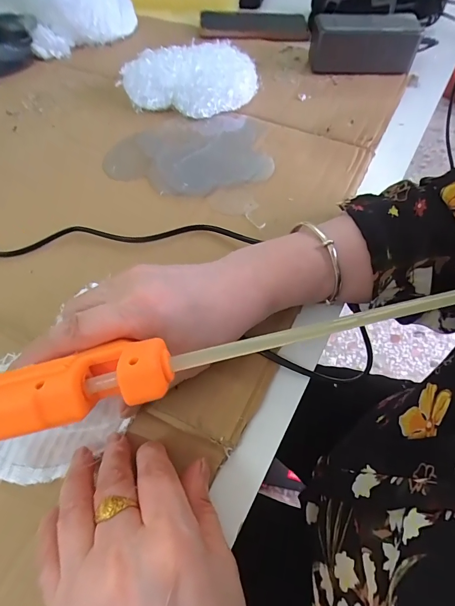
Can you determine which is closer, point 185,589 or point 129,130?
point 185,589

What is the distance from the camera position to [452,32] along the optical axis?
53.4 centimetres

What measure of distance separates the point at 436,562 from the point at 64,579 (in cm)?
16.5

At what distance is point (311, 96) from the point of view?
46.3 centimetres

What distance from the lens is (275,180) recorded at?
1.229 ft

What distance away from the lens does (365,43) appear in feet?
1.51

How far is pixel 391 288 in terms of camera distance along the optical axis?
0.849ft

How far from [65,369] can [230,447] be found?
11.8 cm

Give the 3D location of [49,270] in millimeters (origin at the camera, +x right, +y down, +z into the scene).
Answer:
(-152, -28, 312)

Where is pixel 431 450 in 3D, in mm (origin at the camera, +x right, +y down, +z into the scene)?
(128, 93, 231)

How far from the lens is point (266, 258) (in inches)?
9.57

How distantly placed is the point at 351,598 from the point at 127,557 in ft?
0.58

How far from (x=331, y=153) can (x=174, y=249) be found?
0.21 meters

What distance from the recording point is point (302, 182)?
37.7cm

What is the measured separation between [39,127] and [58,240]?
0.662 ft

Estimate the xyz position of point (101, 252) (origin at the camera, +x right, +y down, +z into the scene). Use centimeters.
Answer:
(-11.0, -4.4, 32.0)

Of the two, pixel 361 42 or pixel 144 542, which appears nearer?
pixel 144 542

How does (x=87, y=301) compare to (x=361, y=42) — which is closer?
(x=87, y=301)

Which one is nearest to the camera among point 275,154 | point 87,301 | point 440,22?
point 87,301

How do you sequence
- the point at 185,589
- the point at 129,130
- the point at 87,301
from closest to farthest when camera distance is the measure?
the point at 185,589
the point at 87,301
the point at 129,130

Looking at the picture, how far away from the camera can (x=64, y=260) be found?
0.32m

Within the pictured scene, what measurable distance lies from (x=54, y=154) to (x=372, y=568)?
46.2 centimetres

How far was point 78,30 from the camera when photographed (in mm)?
539
